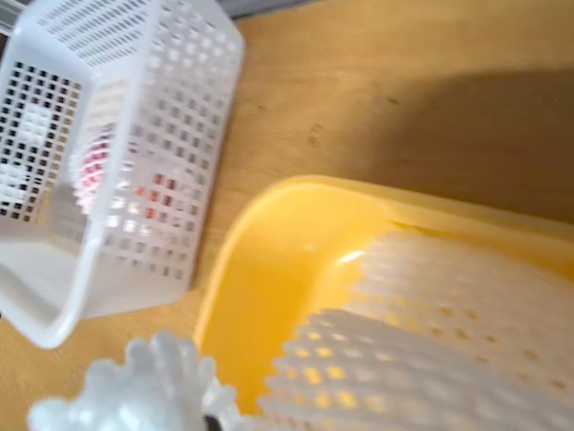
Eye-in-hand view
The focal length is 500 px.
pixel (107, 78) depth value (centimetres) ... 53.3
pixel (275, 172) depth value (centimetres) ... 33.1
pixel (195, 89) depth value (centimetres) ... 33.0
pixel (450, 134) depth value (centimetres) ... 26.1
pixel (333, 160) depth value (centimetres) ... 30.2
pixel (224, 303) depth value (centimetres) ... 25.0
